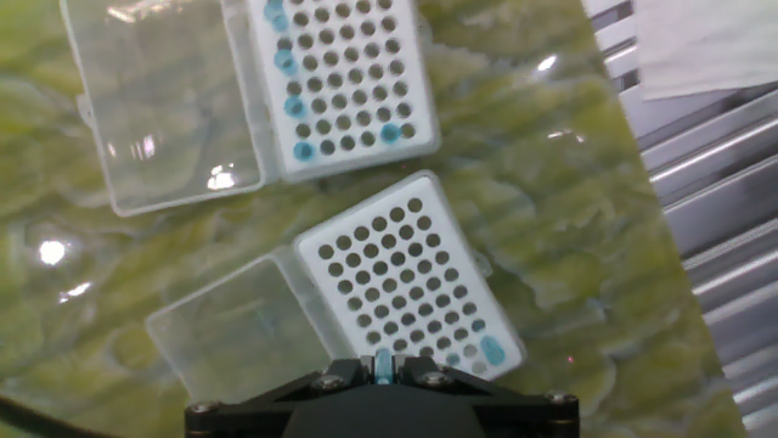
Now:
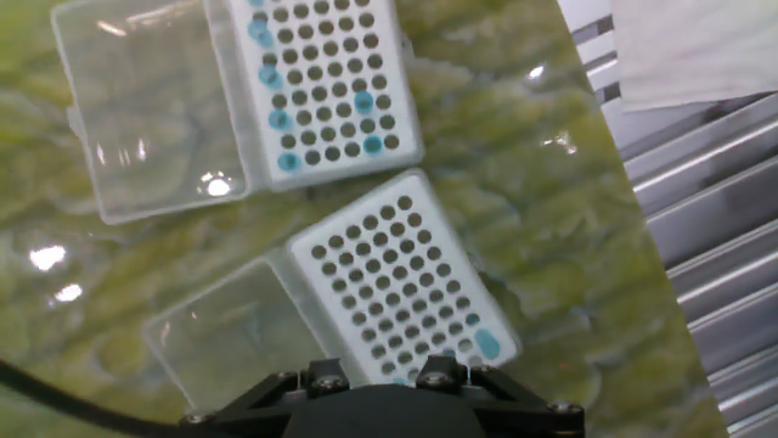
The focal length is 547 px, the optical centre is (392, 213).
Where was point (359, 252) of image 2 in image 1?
[366, 253]
